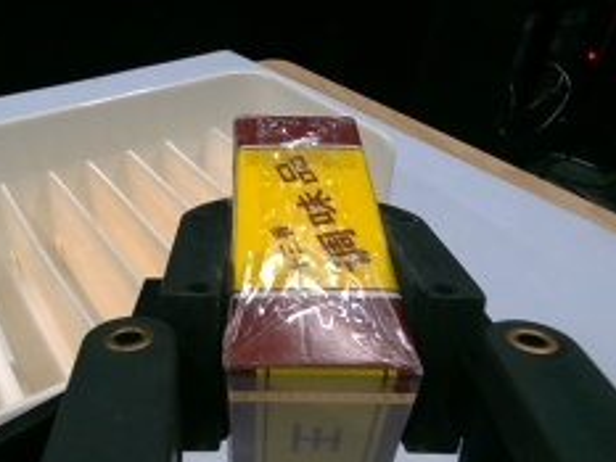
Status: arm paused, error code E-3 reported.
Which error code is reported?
Error code E-3.
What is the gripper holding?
It is holding a yellow and dark red box wrapped in clear plastic.
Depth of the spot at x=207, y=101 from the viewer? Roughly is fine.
34cm.
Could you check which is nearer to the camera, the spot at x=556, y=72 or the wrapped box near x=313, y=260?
The wrapped box near x=313, y=260.
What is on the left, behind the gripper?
It is a white tray with long divided slots.
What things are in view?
A wrapped box, black gripper fingers, a slotted white tray and a pale tabletop.
